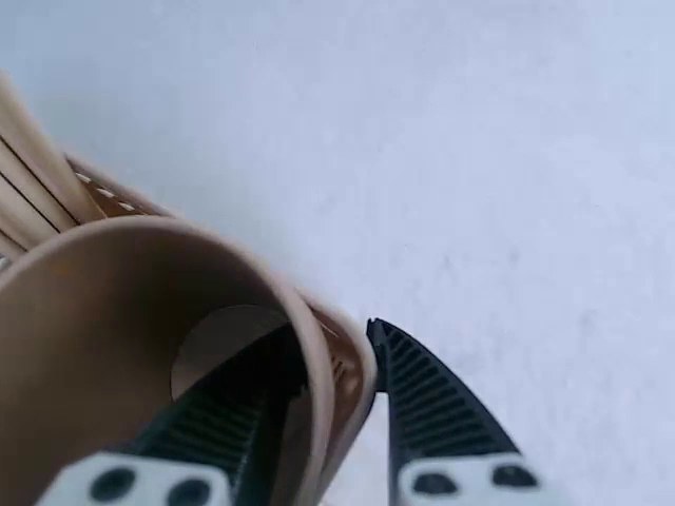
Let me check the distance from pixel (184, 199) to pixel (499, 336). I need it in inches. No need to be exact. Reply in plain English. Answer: My estimate is 8 inches.
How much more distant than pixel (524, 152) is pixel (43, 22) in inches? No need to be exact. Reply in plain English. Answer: Roughly 2 inches farther from the camera.
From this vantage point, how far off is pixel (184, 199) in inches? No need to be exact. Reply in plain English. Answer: Roughly 12 inches.
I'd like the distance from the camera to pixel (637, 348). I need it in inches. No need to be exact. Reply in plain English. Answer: Around 10 inches.
